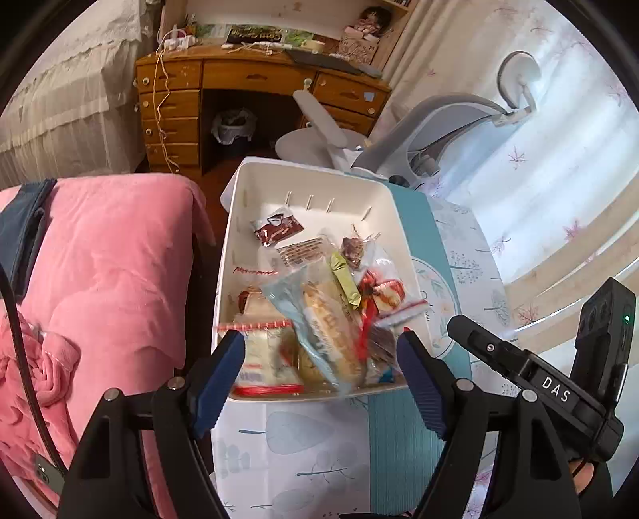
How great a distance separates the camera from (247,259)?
351 millimetres

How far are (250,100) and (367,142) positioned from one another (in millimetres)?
833

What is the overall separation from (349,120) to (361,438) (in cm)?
120.6

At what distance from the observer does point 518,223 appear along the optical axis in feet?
1.58

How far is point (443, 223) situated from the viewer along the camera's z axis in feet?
1.79

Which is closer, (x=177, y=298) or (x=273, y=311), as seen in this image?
(x=273, y=311)

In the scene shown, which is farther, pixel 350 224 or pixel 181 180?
pixel 181 180

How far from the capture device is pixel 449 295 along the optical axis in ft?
1.44

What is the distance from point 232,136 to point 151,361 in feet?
4.17

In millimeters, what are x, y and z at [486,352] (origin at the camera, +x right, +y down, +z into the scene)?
(111, 54, 129)

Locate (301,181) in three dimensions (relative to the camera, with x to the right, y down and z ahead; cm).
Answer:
(-2.6, -14.2, 37.3)

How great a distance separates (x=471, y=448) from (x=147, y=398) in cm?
11.6

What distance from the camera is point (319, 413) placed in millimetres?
280

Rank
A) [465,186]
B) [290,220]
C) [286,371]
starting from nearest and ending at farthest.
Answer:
[286,371] < [290,220] < [465,186]

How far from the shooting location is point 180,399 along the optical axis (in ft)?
0.23

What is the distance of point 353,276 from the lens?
12.63 inches

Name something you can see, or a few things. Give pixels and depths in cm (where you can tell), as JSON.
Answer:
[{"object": "dark-filled red-edged packet", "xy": [380, 343], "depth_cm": 28.2}, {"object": "pink blanket", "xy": [100, 280]}, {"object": "grey office chair", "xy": [439, 128]}, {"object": "white plastic bin", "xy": [240, 224]}, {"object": "wooden desk", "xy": [240, 88], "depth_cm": 80.9}, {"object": "beige Lipo packet", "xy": [264, 355], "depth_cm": 21.8}]

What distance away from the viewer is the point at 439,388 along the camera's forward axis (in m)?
0.08
